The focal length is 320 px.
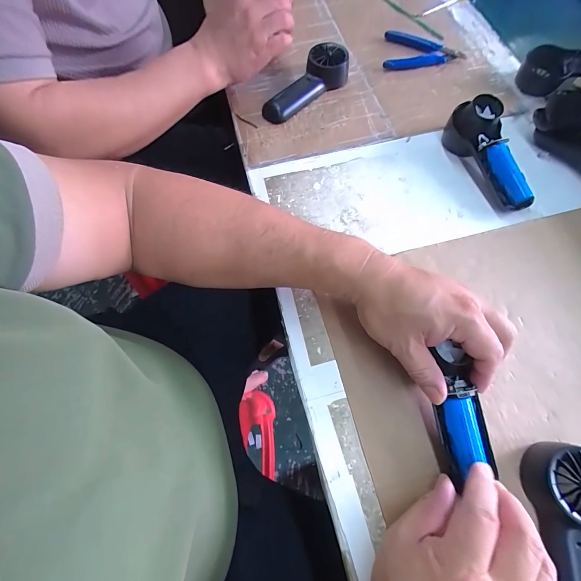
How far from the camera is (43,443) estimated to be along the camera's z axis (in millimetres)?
182

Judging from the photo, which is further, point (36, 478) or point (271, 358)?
point (271, 358)

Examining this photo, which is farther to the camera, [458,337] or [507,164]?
[507,164]

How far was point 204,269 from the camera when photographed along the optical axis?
287 millimetres

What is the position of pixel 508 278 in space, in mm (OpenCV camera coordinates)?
(241, -13, 355)

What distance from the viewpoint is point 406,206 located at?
393mm

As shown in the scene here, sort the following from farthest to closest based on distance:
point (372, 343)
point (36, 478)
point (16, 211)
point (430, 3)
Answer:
1. point (430, 3)
2. point (372, 343)
3. point (16, 211)
4. point (36, 478)

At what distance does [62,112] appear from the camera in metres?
0.360

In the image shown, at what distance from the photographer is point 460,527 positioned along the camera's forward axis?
0.679 ft

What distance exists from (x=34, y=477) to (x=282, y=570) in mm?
343

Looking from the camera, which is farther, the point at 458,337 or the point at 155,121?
the point at 155,121

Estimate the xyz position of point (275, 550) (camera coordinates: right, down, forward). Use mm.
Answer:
(-18, 321, 396)

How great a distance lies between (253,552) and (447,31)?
2.627ft

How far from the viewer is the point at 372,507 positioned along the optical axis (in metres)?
0.274

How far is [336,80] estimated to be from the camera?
454 millimetres

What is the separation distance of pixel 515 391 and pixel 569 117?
346 millimetres

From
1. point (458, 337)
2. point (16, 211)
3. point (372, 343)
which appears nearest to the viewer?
point (16, 211)

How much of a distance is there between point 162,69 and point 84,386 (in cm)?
38.8

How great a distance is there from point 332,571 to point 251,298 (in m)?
0.388

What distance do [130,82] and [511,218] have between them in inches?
18.89

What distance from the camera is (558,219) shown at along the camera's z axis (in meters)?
0.375

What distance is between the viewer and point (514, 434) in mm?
292

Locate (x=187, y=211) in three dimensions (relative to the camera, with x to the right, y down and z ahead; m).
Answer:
(-0.086, -0.066, 0.268)
